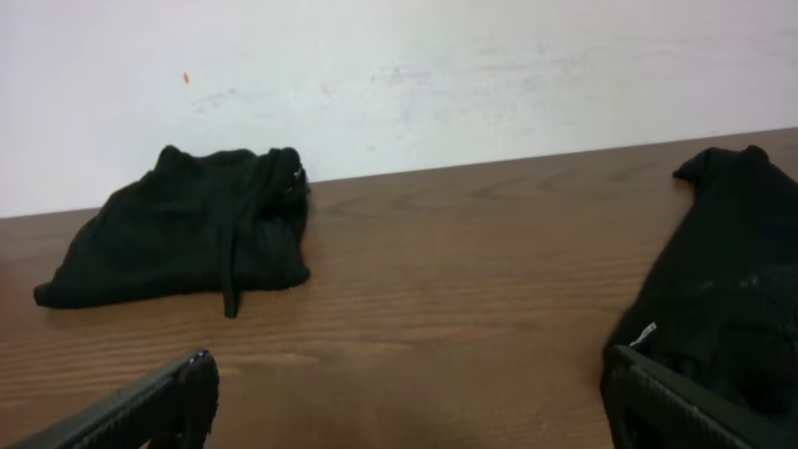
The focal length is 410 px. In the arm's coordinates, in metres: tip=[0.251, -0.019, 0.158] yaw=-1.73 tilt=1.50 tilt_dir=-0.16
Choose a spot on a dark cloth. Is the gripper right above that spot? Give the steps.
Dark cloth: pixel (197, 230)
Going straight down, the gripper lands: below the image
Error right in the image ≈ -0.213 m
Error up in the image ≈ 0.286 m
Image right, in the arm's axes = (cos(yaw), sin(yaw)) = (cos(-1.73), sin(-1.73)) = (-0.159, -0.987)
Image up, in the arm's axes = (-sin(yaw), cos(yaw)) = (0.987, -0.159)
Move = error right × image right + error up × image up = -0.213 × (-0.159, -0.987) + 0.286 × (0.987, -0.159) = (0.316, 0.165) m
New position = tip + move = (0.251, -0.019) + (0.316, 0.165) = (0.567, 0.146) m
Distance to move = √(0.316² + 0.165²) = 0.356 m
Lined up (within 0.02 m)? 0.356 ≥ 0.02, so no
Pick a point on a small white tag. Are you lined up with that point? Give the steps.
Small white tag: pixel (650, 329)
Going straight down, the gripper lands: below the image
Error right in the image ≈ 0.188 m
Error up in the image ≈ 0.167 m
Image right, in the arm's axes = (cos(yaw), sin(yaw)) = (cos(-1.73), sin(-1.73)) = (-0.159, -0.987)
Image up, in the arm's axes = (-sin(yaw), cos(yaw)) = (0.987, -0.159)
Move = error right × image right + error up × image up = 0.188 × (-0.159, -0.987) + 0.167 × (0.987, -0.159) = (0.135, -0.212) m
New position = tip + move = (0.251, -0.019) + (0.135, -0.212) = (0.386, -0.231) m
Distance to move = √(0.135² + (-0.212)²) = 0.251 m
Lined up (within 0.02 m)? 0.251 ≥ 0.02, so no
